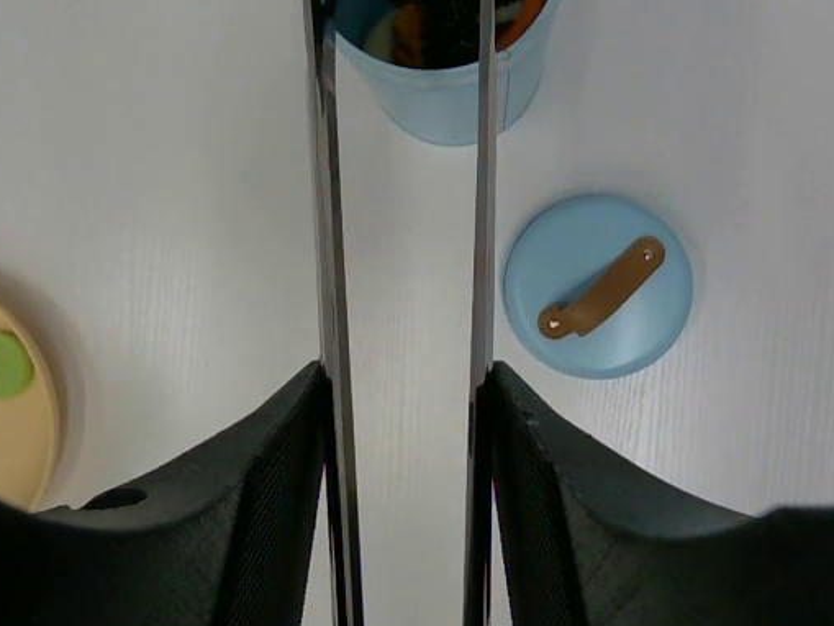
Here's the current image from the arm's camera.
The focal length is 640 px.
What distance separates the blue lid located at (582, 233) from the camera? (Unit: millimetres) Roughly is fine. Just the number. 369
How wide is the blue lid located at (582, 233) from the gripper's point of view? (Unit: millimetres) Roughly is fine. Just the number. 107
